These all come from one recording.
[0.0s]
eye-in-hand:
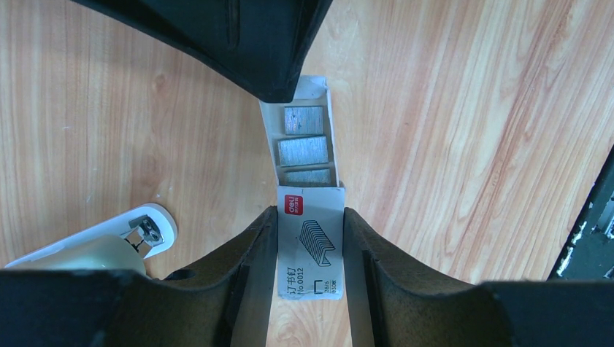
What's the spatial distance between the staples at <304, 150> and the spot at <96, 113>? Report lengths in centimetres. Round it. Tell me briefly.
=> Straight-line distance, the staples at <304, 150> to the spot at <96, 113>: 12 cm.
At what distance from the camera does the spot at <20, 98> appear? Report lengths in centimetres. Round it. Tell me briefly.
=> The camera sees the spot at <20, 98> at a depth of 17 cm.
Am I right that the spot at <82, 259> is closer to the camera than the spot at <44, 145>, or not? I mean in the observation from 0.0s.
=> yes
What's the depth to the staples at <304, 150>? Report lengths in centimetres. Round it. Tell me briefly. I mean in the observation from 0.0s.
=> The staples at <304, 150> is at a depth of 14 cm.
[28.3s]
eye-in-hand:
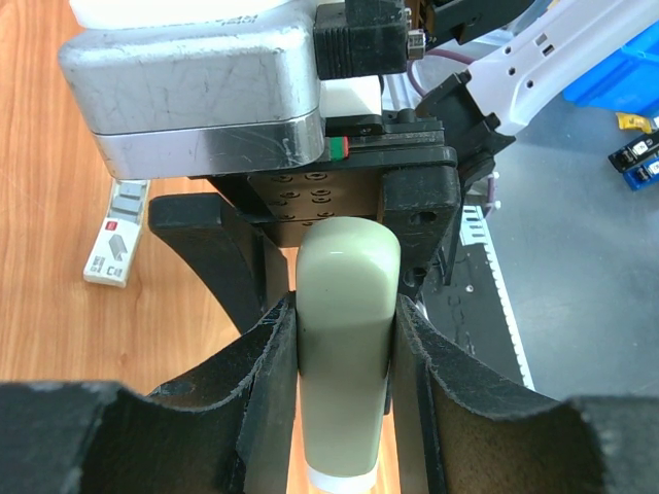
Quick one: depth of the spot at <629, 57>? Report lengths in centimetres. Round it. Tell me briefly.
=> The distance from the camera to the spot at <629, 57> is 58 cm.
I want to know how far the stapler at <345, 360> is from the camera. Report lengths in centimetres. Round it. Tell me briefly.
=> The stapler at <345, 360> lies at roughly 9 cm from the camera.
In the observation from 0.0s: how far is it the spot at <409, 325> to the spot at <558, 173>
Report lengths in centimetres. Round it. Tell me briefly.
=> The distance from the spot at <409, 325> to the spot at <558, 173> is 19 cm.
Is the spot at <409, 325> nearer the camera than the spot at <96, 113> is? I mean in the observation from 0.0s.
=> yes
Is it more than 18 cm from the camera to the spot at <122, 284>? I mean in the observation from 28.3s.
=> yes
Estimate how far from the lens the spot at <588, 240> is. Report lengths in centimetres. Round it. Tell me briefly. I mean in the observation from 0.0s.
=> The spot at <588, 240> has a depth from the camera of 20 cm.
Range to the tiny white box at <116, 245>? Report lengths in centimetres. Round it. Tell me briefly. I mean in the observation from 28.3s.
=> The estimated depth of the tiny white box at <116, 245> from the camera is 37 cm.
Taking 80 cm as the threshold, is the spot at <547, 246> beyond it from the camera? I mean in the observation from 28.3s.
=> no
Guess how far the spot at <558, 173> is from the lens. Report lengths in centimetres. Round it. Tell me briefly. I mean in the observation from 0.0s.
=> The distance between the lens and the spot at <558, 173> is 19 cm.
